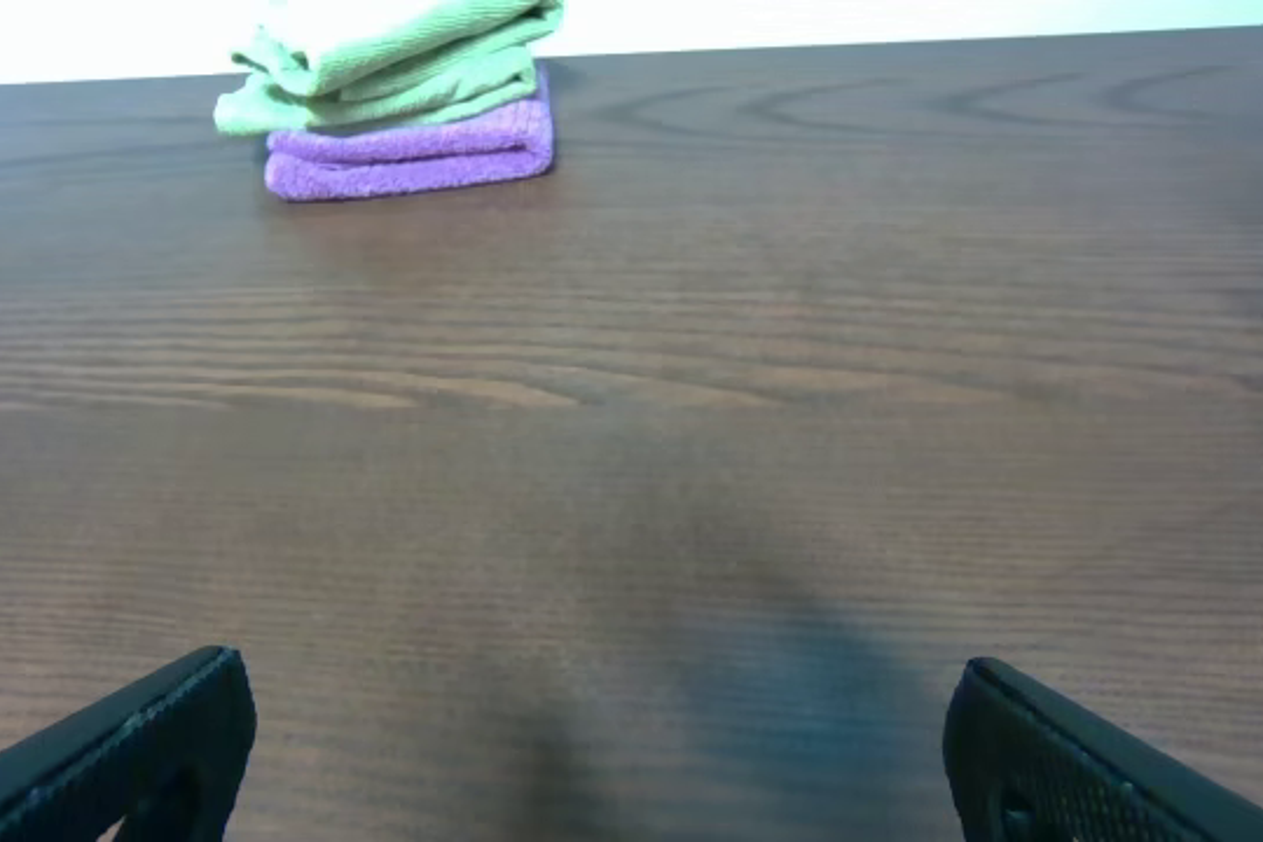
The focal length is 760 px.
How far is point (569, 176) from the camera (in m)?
0.412
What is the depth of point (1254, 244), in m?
0.328
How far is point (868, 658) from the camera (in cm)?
20.8
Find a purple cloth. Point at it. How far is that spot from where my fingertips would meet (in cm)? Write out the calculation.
Where the fingertips would meet: pixel (585, 691), depth: about 9.5 cm
Purple cloth: pixel (497, 148), depth: about 40.5 cm
Forward = object depth - fingertip depth = 40.5 - 9.5 = 31.0 cm
Right of the fingertips: about -5.0 cm
Down from the fingertips: about -18.0 cm
Distance = sqrt(forward^2 + right^2 + down^2) = sqrt(31.0^2 + (-5.0)^2 + (-18.0)^2) = 36.2 cm
